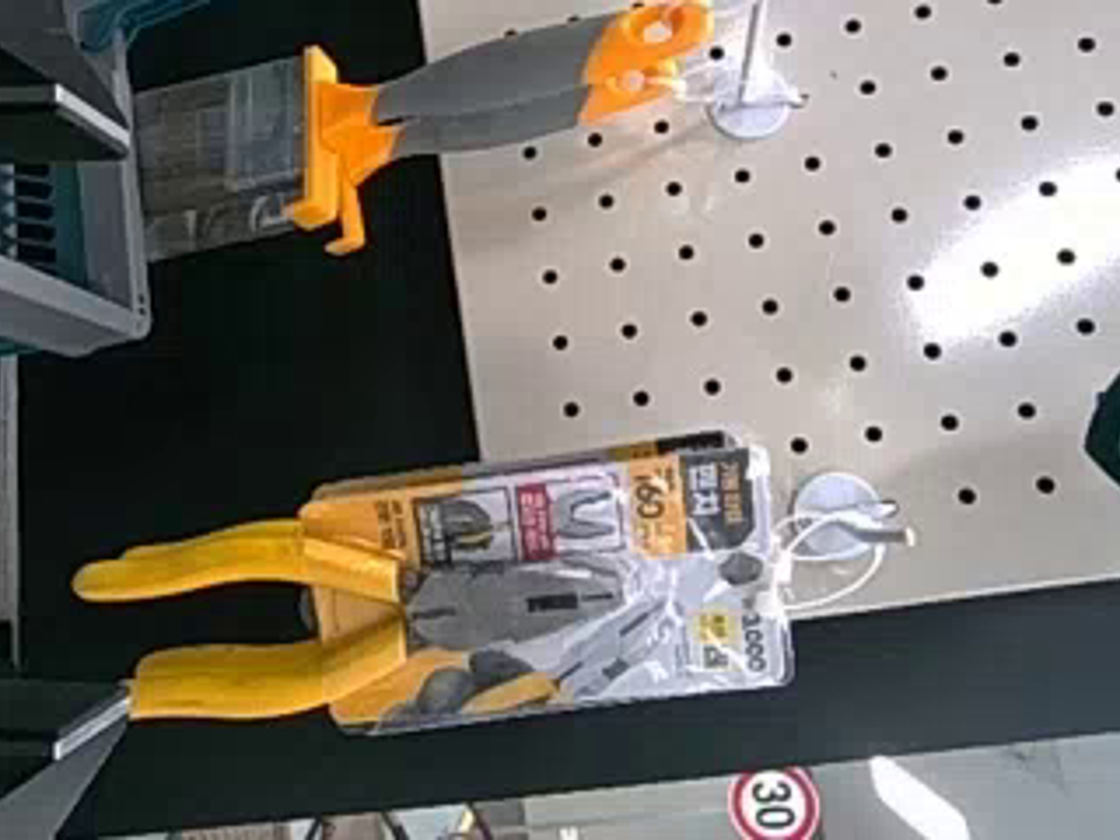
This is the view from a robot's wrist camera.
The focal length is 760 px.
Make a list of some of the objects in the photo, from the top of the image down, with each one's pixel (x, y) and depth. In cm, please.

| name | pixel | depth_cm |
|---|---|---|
| metal pegboard hook | [747, 99] | 32.0 |
| orange and gray tool | [218, 155] | 29.6 |
| orange and gray tool | [449, 607] | 21.7 |

